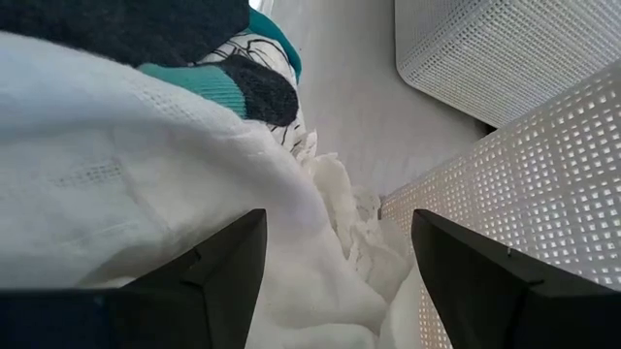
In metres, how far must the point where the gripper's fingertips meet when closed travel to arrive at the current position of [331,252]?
0.04

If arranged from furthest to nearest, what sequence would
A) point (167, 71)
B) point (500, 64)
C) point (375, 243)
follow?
point (500, 64) > point (375, 243) > point (167, 71)

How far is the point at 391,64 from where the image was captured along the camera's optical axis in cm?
35.0

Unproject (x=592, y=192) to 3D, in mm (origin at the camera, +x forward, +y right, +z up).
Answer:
(125, 113, -7)

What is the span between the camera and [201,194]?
8.6 centimetres

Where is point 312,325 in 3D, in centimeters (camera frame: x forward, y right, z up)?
(13.0, 0.1, -6.2)

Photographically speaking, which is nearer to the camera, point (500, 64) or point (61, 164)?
point (61, 164)

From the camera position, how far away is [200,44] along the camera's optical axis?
153 millimetres

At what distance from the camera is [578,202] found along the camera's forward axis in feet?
0.42

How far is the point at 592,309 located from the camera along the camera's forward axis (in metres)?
0.05

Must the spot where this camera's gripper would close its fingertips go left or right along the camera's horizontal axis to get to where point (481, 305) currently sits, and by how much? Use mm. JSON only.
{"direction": "right", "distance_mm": 28}

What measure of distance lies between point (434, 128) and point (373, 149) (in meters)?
0.12

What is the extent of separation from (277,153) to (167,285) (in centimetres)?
5.0

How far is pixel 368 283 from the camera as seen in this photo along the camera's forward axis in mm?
174

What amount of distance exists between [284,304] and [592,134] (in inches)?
5.71

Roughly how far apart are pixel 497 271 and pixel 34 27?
145mm

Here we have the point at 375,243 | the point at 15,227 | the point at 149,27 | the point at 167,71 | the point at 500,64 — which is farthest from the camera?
the point at 500,64

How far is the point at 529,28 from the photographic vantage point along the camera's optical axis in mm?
264

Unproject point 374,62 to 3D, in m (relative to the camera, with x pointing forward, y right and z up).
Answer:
(0.332, 0.066, 0.120)

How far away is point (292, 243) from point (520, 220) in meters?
0.11

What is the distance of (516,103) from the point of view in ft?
1.20

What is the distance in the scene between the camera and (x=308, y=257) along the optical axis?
0.461ft

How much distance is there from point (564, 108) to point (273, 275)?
150mm

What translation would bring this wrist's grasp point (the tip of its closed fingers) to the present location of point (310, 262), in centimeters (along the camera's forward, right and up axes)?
(3.2, -1.1, -2.1)

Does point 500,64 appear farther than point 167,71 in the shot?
Yes

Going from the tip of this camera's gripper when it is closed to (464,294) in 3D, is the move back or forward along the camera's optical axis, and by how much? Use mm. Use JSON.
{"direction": "back", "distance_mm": 33}
